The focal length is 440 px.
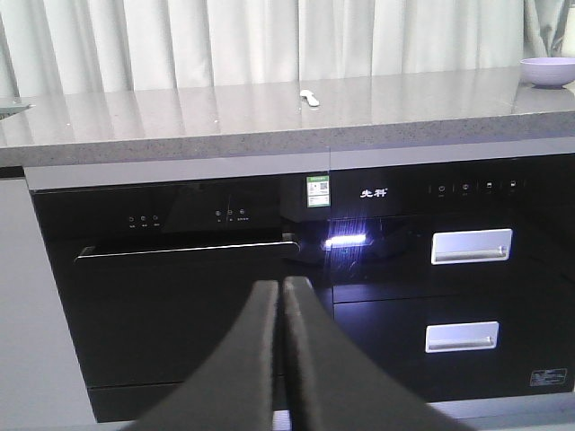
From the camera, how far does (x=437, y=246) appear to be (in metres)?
0.95

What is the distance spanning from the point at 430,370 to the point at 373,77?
84.4cm

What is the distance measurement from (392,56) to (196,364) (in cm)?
104.8

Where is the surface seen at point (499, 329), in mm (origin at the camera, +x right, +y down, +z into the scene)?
(510, 300, 1039)

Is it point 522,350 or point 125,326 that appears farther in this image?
point 522,350

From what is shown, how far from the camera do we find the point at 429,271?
3.202ft

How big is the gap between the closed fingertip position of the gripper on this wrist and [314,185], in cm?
77.9

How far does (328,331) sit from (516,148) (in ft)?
2.98

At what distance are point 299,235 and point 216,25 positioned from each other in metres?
0.77

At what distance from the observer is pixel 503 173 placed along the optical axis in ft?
2.93

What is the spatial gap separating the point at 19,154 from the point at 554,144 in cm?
101.3

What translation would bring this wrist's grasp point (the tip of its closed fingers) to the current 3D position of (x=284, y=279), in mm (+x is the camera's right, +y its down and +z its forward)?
(17, 147, 848)

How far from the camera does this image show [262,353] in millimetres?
82

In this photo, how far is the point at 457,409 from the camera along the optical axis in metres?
1.14

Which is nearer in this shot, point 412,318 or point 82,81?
point 412,318

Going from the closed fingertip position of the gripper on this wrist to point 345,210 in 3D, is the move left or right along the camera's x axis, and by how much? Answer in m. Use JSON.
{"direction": "right", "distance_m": 0.141}

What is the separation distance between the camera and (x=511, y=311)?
1021 millimetres

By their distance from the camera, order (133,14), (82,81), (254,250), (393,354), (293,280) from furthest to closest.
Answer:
1. (82,81)
2. (133,14)
3. (393,354)
4. (254,250)
5. (293,280)

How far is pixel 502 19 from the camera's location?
1373mm

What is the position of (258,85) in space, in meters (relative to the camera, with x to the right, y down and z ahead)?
(-0.055, -0.342, 1.371)

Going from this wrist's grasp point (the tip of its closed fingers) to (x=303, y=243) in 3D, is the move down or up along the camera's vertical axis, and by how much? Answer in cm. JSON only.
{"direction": "down", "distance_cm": 6.7}

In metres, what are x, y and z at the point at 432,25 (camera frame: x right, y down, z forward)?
(0.477, -0.527, 1.383)

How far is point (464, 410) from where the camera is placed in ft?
3.76

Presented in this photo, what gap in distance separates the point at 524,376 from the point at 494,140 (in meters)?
0.62

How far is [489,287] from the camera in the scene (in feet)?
3.26

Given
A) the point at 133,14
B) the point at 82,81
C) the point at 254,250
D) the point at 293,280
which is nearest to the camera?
the point at 293,280

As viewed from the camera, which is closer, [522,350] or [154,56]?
[522,350]
